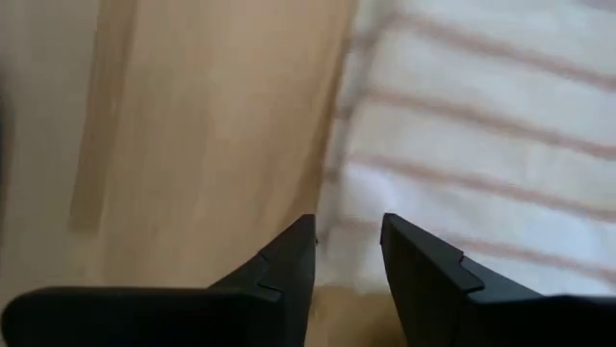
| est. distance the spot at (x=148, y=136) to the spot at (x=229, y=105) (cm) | 4 |
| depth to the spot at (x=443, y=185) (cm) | 17 |
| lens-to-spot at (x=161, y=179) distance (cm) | 15 |
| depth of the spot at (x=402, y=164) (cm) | 16 |
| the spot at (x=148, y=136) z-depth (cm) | 15 |
